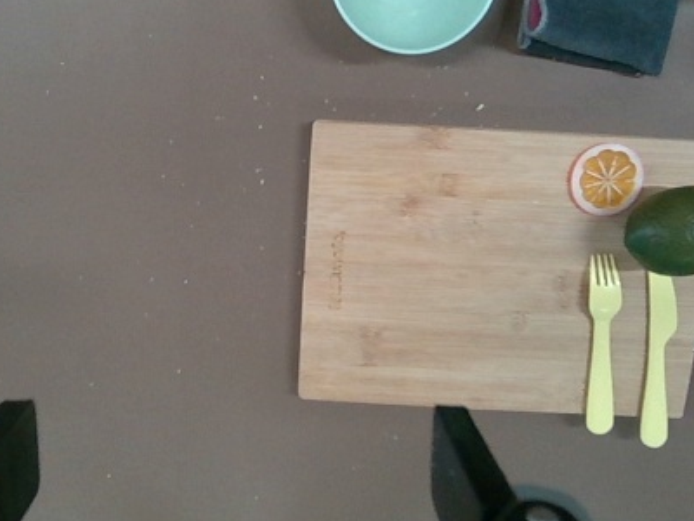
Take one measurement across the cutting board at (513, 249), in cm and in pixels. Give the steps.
Physical size ≈ 23.8 cm
Opposite edges: (505, 411), (520, 132)
Apparent size = √((520 − 505)² + (411 − 132)²) = 279 px
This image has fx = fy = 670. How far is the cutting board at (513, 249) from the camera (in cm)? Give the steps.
Depth = focal length × physical size / apparent size = 670 × 23.8 / 279 = 57.2 cm
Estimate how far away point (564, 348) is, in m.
0.554
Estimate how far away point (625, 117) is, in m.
0.530
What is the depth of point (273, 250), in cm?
56.2
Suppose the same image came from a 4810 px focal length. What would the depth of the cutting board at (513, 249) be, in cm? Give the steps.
Depth = focal length × physical size / apparent size = 4810 × 23.8 / 279 = 410.3 cm
